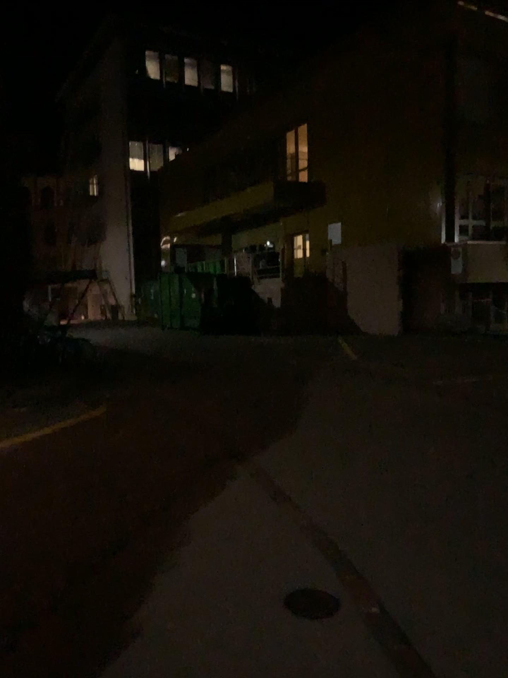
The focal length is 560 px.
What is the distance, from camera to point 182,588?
9.27ft

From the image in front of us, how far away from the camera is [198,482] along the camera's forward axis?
174 inches

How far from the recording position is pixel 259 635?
2457 millimetres

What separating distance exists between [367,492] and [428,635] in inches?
68.0

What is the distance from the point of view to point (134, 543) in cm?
333

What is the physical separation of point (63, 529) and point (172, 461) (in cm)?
153

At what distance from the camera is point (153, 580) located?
9.52 feet

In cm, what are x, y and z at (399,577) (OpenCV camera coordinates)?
(76, 128, 294)

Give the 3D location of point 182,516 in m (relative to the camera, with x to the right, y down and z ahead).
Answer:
(-0.46, 1.22, 3.73)

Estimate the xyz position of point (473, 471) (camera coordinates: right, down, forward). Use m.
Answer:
(1.79, 1.14, 4.59)

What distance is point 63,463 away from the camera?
4910 millimetres

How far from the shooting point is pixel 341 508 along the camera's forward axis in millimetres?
3879

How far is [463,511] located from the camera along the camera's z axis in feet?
12.5

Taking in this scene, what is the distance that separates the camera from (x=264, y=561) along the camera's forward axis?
3119 millimetres
